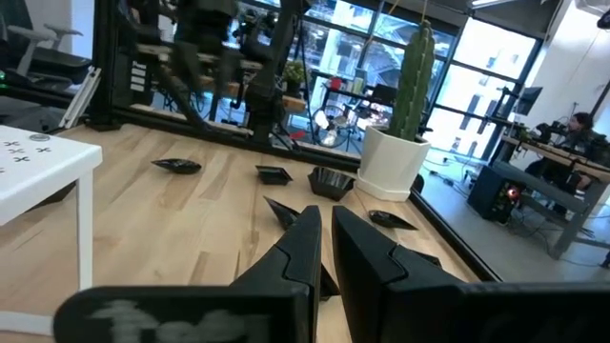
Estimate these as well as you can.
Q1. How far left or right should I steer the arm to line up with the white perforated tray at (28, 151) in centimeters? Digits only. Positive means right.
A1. -16.2

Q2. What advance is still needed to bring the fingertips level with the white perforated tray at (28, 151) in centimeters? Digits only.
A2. 6.5

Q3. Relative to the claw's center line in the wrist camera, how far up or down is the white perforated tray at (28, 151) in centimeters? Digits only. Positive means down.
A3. -0.6

